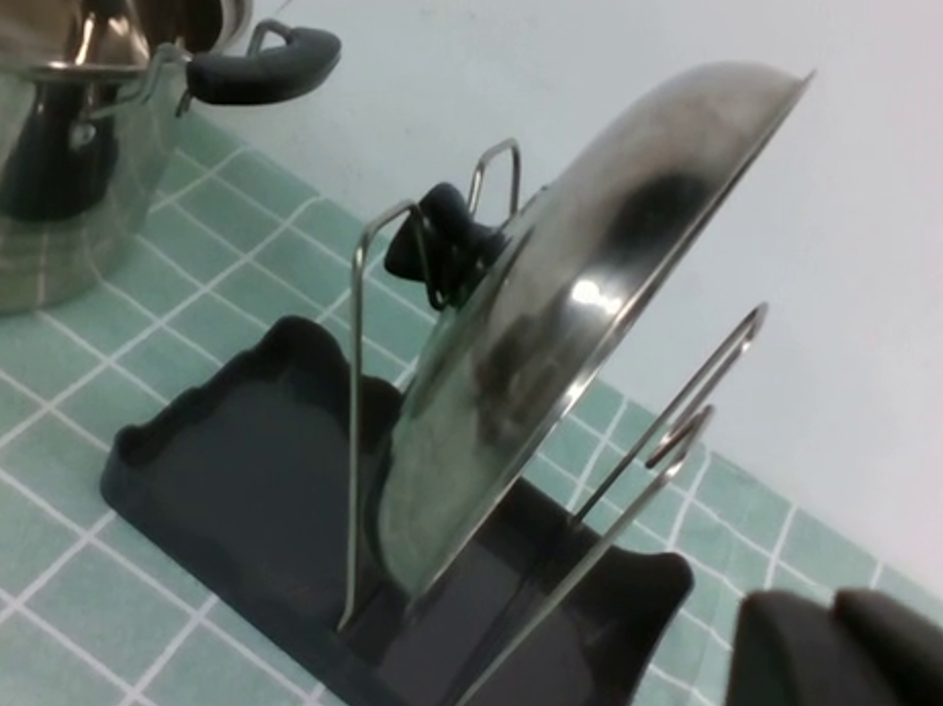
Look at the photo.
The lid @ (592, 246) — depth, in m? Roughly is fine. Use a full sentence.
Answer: From where the picture was taken, the lid @ (592, 246) is about 0.32 m away.
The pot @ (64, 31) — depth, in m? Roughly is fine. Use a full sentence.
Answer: From where the picture was taken, the pot @ (64, 31) is about 0.59 m away.
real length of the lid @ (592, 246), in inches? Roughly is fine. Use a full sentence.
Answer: From one end to the other, the lid @ (592, 246) is roughly 7 in.
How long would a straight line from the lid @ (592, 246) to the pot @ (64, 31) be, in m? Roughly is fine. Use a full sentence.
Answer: A string stretched from the lid @ (592, 246) to the pot @ (64, 31) would measure 0.35 m.
